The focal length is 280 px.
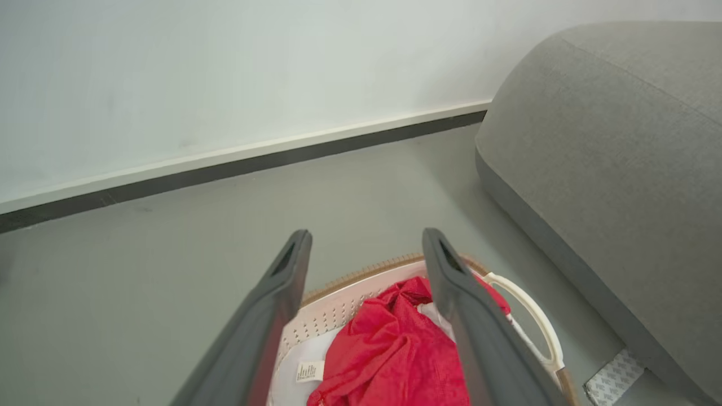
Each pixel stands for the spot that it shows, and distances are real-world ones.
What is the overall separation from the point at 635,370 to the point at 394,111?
2.158 ft

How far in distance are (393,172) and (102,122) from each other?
0.548 metres

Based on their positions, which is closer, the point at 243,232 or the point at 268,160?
the point at 243,232

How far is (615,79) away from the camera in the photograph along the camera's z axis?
326 mm

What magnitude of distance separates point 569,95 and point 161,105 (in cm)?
62.3

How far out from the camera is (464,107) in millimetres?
735

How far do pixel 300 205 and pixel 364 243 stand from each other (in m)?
0.158

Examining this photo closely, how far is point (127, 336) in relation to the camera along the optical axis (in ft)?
1.283

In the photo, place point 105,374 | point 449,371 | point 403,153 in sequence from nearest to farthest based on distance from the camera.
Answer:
point 449,371, point 105,374, point 403,153

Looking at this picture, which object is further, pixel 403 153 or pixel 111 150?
pixel 403 153

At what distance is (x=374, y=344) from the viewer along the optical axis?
0.300 meters

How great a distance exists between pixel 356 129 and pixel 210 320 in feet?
1.563

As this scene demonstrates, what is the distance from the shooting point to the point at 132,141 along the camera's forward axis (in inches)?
18.34

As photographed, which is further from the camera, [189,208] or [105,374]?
[189,208]

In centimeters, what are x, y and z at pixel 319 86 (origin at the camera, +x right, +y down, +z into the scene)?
(-8.4, -25.4, 53.7)

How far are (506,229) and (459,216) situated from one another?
9.6cm

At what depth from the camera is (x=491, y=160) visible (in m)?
0.514

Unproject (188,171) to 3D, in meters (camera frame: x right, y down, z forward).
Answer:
(-0.350, -0.089, 0.543)

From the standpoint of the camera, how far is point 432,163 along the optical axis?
2.235 ft

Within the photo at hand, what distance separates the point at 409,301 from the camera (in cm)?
34.3

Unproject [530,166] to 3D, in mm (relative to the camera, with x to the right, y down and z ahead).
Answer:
(273, -79, 440)

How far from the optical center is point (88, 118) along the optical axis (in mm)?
412

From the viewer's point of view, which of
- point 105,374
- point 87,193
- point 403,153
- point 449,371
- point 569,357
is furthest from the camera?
point 403,153
